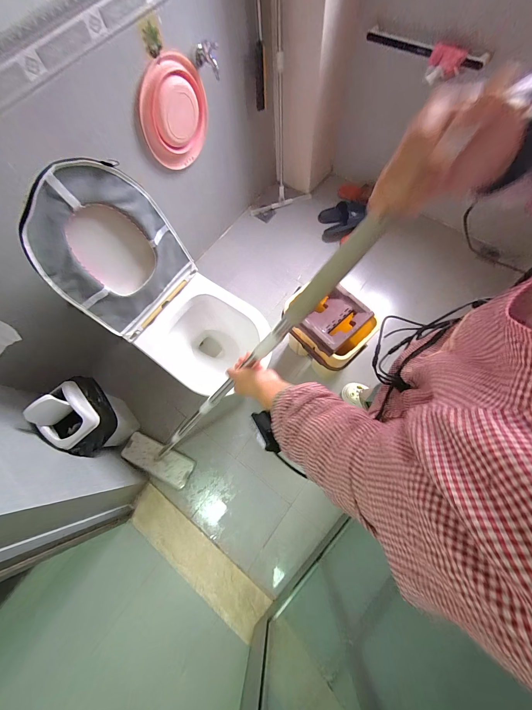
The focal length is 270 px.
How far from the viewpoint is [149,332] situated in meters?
0.990

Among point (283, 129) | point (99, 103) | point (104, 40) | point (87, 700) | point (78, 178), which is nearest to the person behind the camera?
point (78, 178)

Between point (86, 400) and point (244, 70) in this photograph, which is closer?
point (86, 400)

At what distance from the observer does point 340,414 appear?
1.123 feet

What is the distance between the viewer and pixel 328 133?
4.736 feet

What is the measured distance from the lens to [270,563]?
108.2 cm

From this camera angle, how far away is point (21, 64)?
0.657 meters

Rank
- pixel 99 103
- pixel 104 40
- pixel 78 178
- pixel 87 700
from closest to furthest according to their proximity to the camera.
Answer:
pixel 78 178
pixel 104 40
pixel 99 103
pixel 87 700

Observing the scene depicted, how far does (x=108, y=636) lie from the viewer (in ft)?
3.474

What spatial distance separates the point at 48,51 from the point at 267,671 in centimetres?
181.3

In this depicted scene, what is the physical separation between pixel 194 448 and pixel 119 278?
77.1 cm

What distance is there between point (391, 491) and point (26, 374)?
4.377 feet

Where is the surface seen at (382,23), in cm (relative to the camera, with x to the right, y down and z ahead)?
(48.8, -138.9, 114.9)

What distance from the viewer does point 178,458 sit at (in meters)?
1.197

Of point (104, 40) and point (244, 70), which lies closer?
point (104, 40)

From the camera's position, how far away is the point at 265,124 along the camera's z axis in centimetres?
137.6

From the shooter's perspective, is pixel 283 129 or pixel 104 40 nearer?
pixel 104 40

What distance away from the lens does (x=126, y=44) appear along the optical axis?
2.613 ft

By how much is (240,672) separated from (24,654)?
2.575ft

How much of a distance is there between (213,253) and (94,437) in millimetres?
1082

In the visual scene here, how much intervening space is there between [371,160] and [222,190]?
87.6 centimetres

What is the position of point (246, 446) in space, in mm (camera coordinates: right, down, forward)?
(-85, 406, 1219)

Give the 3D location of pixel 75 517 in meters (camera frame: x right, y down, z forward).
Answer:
(-0.587, 0.500, 0.844)
